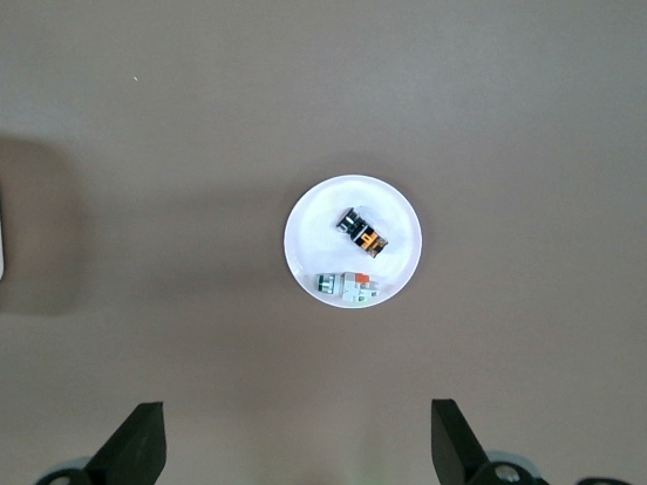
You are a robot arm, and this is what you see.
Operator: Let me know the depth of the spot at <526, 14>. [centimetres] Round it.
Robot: 55 centimetres
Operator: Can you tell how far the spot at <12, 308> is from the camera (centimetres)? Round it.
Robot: 67 centimetres
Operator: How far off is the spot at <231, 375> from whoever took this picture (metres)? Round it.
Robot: 0.68 metres
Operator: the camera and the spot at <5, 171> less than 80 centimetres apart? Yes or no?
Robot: yes
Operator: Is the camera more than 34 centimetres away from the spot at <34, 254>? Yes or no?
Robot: yes
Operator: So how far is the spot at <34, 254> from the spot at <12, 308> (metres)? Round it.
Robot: 0.10 metres
